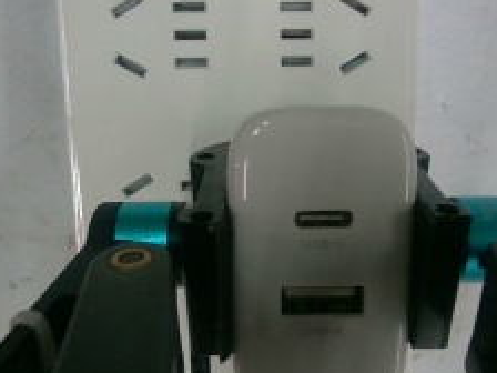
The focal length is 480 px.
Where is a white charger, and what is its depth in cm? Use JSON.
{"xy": [322, 158], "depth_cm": 9.0}
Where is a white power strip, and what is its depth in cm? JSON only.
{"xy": [222, 29], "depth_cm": 11.4}
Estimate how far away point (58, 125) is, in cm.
14.3
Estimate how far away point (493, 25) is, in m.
0.149
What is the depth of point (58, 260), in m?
0.148
